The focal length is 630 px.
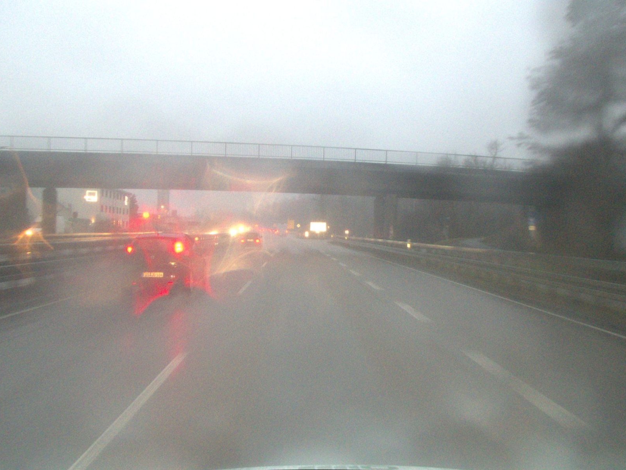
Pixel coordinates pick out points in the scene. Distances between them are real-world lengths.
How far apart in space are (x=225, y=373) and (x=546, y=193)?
4587 cm

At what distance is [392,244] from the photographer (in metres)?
35.5

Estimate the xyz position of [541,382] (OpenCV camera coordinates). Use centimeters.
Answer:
(240, 147, 663)

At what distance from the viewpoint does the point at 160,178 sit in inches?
1884

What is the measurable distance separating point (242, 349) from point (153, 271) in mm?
5875

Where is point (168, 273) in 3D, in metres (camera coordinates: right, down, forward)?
(-3.13, 0.80, 13.63)

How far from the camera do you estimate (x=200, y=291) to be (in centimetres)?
1362

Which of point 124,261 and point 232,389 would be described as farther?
point 124,261

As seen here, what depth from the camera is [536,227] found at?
159 feet

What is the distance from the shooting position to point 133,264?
1349 centimetres

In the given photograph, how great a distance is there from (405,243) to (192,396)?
29928mm

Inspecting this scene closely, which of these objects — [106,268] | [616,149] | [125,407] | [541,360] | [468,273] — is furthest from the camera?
[468,273]

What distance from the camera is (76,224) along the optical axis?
2321 inches

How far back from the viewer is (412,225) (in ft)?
116

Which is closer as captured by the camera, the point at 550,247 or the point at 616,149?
the point at 616,149

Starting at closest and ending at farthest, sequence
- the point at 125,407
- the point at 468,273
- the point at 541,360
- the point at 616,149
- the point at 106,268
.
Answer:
1. the point at 125,407
2. the point at 541,360
3. the point at 106,268
4. the point at 616,149
5. the point at 468,273

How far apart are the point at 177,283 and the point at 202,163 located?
3339 cm

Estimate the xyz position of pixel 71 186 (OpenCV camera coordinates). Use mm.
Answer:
(-20374, -3898, 53385)

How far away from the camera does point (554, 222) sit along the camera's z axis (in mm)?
48149

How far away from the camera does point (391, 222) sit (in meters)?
51.0

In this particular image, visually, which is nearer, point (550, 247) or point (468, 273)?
point (468, 273)

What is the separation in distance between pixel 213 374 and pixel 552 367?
3875 mm

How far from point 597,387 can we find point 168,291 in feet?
30.2
